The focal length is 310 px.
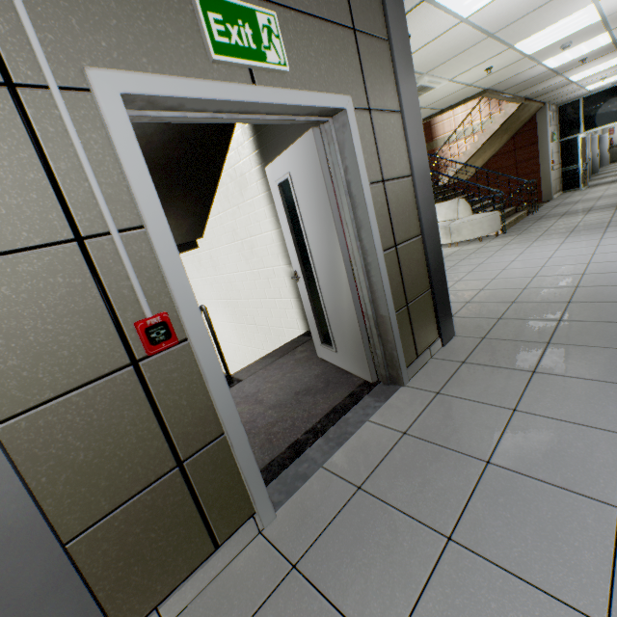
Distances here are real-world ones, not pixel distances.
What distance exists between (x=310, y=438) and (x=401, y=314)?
1.20m

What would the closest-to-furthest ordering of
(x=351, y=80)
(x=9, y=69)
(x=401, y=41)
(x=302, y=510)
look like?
(x=9, y=69) → (x=302, y=510) → (x=351, y=80) → (x=401, y=41)

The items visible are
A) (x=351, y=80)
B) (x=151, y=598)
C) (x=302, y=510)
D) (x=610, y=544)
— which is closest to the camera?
(x=610, y=544)

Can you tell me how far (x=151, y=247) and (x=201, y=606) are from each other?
1577mm

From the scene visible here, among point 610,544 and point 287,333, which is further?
point 287,333

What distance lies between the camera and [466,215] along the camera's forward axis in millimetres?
7816

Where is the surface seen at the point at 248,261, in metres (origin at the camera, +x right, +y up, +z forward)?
(-0.98, 0.76, 5.02)

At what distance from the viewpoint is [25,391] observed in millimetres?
1022

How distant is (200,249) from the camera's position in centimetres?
609

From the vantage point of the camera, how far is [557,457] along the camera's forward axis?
1.58m

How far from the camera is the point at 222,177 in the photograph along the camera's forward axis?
4688 millimetres

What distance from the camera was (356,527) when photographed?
1.51m

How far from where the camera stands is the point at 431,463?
5.76 feet

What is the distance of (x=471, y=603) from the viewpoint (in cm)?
113

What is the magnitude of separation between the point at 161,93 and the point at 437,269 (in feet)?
8.16

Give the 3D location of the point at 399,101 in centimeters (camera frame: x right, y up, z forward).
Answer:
(73, 166, 247)

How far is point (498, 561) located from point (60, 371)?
1812mm

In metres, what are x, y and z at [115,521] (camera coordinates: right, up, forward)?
(-0.75, -0.83, 1.20)

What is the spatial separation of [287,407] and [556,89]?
12.2 m

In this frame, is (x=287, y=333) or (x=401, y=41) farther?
(x=287, y=333)

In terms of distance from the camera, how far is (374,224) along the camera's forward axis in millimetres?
2242

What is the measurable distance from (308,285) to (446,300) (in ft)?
4.53

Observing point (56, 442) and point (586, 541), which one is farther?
point (586, 541)
